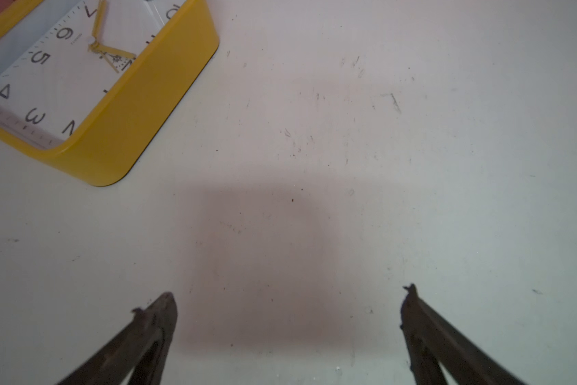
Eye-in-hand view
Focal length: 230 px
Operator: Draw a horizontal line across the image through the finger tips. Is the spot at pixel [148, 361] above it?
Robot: Nope.
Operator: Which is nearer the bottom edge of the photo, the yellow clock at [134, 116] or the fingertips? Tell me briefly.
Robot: The fingertips are closer to the bottom edge than the yellow clock at [134, 116].
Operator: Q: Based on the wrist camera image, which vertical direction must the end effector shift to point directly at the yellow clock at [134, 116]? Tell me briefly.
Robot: In the picture, up.
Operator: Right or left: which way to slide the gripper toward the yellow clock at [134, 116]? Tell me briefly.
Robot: Left, judging by the image.
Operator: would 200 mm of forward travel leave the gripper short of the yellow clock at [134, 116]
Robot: Nope.
